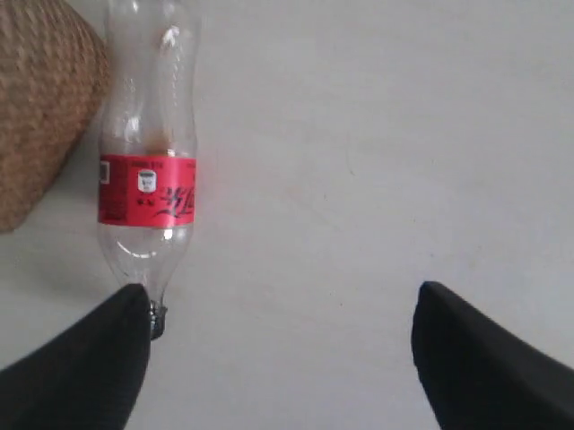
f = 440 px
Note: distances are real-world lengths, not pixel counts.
I'm wondering how far the spot at (317, 326) is from the spot at (452, 209).
around 5.4 in
Depth check: is the spot at (399, 384) in front of the red-label bottle from the camera's point of view?
nope
please estimate depth for the spot at (476, 233)
around 13.4 in
